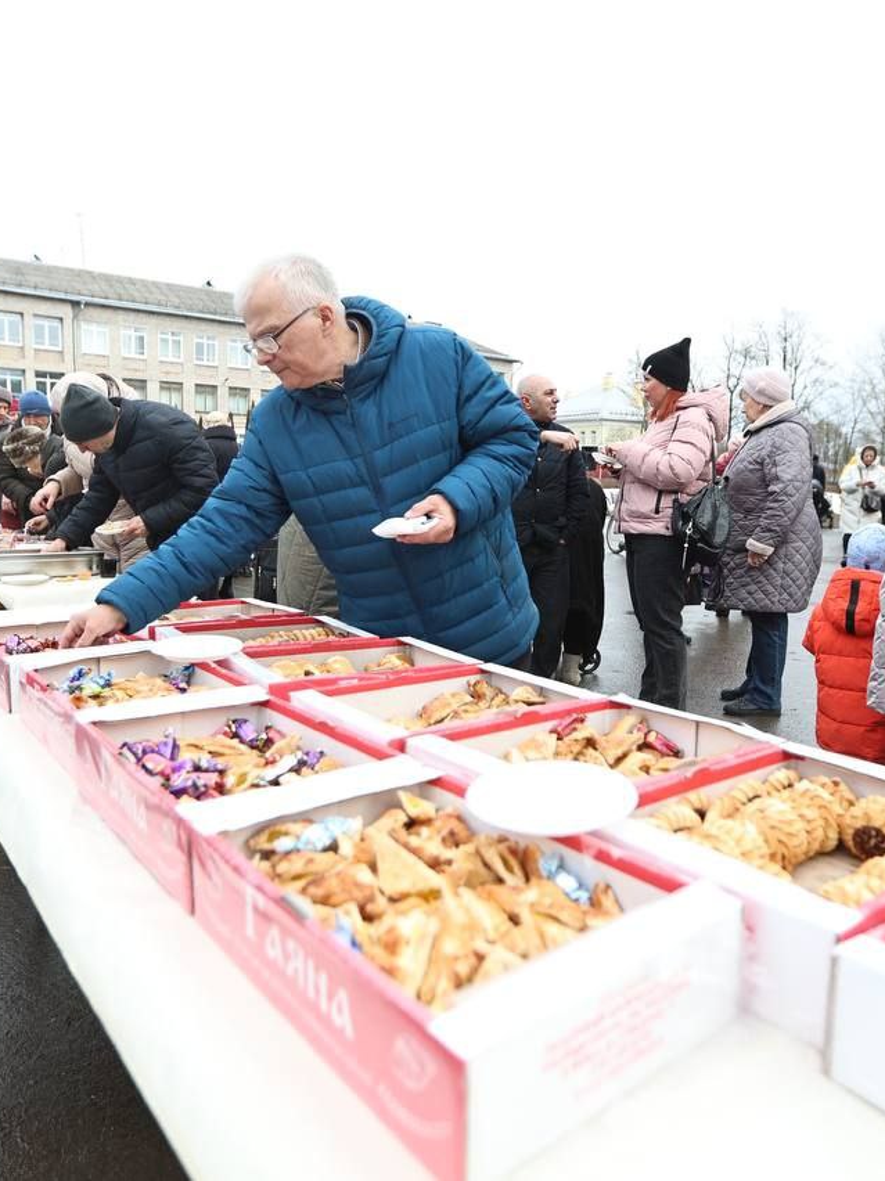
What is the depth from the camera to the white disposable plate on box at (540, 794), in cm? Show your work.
Edge pixels: (463, 799), (638, 799)
True span across the line of sight ≈ 23.1 cm
Span in pixels = 638 − 463 = 175 px
Focal length ≈ 850 px
Depth = focal length × true span ÷ span in pixels = 850 × 23.1 ÷ 175 = 112.2 cm
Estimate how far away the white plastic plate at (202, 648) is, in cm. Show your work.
Edge pixels: (149, 648), (242, 649)
True span across the line of sight ≈ 22.8 cm
Span in pixels = √((242 − 149)² + (649 − 648)²) = 93 px
Depth = focal length × true span ÷ span in pixels = 850 × 22.8 ÷ 93 = 208.4 cm
